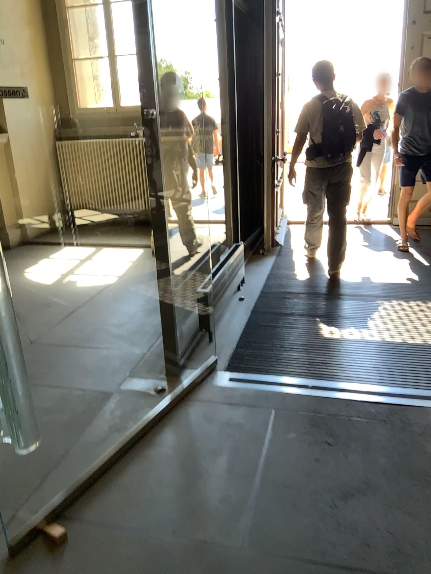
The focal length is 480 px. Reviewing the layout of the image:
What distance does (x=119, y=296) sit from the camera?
13.3ft

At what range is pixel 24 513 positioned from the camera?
5.94ft

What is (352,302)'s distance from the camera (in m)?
3.69

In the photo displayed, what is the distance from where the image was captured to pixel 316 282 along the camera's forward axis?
413 cm

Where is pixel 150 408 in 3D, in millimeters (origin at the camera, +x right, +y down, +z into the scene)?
(-334, 665, 2514)

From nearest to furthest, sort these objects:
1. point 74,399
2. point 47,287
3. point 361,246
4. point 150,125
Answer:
point 150,125 < point 74,399 < point 47,287 < point 361,246

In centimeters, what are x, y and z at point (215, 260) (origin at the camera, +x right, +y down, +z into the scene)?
(1, -15, 348)

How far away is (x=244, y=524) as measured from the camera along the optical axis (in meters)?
1.75

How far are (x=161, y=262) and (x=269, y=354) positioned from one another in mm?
946

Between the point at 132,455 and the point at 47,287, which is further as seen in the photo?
the point at 47,287

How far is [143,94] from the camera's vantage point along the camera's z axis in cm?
234

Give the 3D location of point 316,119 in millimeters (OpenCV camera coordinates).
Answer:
(841, -1337, 3977)

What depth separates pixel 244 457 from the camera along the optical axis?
82.7 inches

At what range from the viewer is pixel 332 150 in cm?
397

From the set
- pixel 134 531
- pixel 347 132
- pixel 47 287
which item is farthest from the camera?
pixel 47 287

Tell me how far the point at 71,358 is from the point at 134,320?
2.14ft

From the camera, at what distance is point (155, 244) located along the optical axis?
2.54m

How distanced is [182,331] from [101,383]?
0.71 metres

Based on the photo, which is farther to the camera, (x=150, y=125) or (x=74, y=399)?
(x=74, y=399)

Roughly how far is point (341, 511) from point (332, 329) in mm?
1619

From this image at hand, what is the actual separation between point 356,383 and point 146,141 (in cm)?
169

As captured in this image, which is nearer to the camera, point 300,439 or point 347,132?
point 300,439

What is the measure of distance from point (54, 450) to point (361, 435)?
55.4 inches
